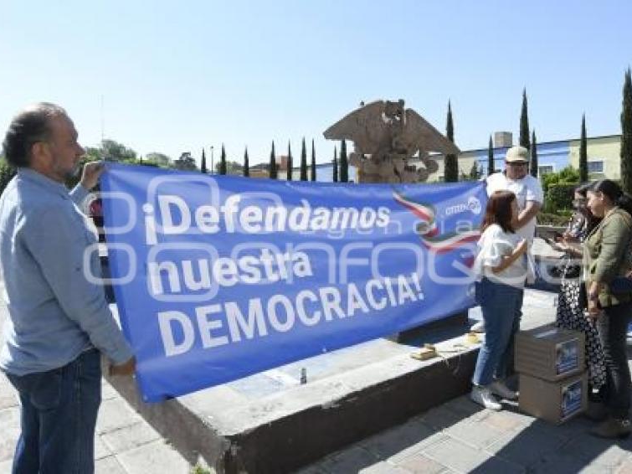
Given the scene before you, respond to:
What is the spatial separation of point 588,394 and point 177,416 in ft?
9.86

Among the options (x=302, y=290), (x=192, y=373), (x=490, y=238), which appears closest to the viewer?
(x=192, y=373)

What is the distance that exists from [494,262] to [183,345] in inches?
88.2

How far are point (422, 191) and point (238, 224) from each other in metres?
1.88

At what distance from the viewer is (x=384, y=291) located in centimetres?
362

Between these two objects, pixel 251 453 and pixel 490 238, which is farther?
pixel 490 238

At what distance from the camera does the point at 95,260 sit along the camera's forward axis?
1853mm

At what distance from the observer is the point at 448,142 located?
22.4 feet

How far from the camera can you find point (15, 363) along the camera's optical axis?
1.79 metres

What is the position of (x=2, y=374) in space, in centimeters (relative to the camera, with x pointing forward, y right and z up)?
(431, -274, -120)

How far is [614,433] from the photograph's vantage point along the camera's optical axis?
10.4 ft

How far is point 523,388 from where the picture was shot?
3.54 m

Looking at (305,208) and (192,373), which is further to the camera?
(305,208)

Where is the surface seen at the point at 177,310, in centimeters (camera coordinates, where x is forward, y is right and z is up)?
(250, -71, -37)

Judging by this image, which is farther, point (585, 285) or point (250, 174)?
point (250, 174)

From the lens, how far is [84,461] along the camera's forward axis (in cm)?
189

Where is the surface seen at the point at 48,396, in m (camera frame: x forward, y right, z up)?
(1.79, -0.97, -0.58)

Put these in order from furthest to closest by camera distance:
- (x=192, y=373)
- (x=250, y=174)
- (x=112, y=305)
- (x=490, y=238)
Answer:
(x=250, y=174) → (x=112, y=305) → (x=490, y=238) → (x=192, y=373)

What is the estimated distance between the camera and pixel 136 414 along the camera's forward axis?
11.5 feet

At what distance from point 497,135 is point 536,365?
4949 centimetres

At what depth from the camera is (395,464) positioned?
2.84m

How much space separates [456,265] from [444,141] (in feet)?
9.75

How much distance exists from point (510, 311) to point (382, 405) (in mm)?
1194
